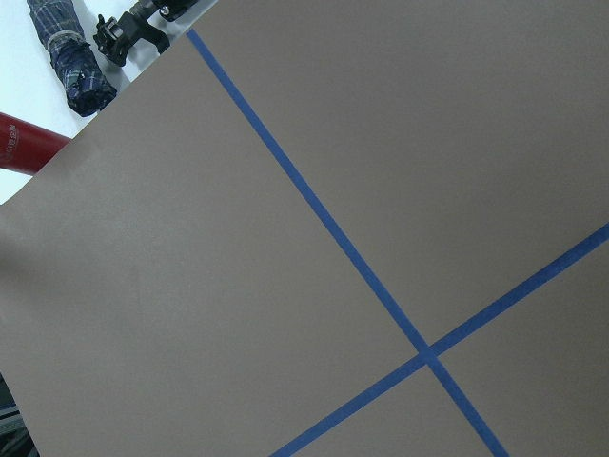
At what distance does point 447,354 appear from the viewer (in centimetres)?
36.6

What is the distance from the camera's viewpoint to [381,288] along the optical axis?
0.386 metres

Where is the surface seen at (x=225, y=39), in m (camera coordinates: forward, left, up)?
(0.454, 0.081, 0.197)

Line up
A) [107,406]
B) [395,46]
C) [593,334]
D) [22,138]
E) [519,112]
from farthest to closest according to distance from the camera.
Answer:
[22,138] > [107,406] > [395,46] > [519,112] > [593,334]

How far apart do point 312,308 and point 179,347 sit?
142mm

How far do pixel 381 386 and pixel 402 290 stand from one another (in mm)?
83

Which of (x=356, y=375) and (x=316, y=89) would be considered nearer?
(x=356, y=375)

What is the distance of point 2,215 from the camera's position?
0.520 metres

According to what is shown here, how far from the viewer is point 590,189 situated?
1.139 feet

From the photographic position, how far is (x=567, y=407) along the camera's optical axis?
33.8cm

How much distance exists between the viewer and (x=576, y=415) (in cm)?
33.5

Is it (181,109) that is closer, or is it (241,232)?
(241,232)

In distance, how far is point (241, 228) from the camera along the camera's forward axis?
430 millimetres

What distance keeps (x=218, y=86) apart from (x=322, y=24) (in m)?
0.120

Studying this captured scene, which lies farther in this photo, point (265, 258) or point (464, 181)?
point (265, 258)

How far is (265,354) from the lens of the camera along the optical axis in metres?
0.411

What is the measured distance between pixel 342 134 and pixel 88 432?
398 mm

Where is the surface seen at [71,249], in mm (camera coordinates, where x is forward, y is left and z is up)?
(486, 256, -21)

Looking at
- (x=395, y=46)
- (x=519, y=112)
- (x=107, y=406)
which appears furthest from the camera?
(x=107, y=406)

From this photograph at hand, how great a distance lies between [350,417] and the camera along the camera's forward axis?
383 mm

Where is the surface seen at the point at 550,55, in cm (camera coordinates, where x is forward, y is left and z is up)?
(36.5, -20.3, 14.5)

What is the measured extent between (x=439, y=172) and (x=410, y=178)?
2.4 cm

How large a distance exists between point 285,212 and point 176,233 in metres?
0.119
